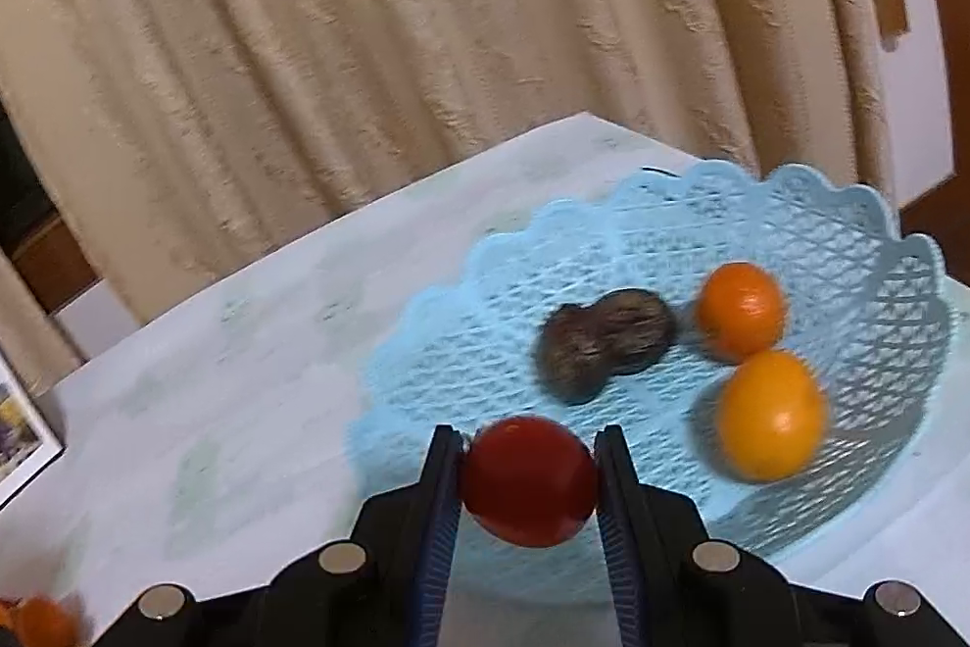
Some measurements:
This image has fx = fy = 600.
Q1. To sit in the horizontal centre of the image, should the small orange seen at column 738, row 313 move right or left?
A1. left

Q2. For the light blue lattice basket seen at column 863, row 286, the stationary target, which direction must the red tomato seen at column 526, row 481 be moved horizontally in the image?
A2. right

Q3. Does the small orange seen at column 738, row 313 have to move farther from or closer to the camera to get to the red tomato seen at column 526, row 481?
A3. closer

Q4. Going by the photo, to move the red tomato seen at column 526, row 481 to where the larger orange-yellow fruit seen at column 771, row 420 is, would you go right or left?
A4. right

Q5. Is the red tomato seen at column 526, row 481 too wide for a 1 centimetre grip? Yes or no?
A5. yes

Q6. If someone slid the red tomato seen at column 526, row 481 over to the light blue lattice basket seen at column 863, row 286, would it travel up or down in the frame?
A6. up

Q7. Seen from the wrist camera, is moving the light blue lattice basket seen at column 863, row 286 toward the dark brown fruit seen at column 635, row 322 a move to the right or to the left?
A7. left

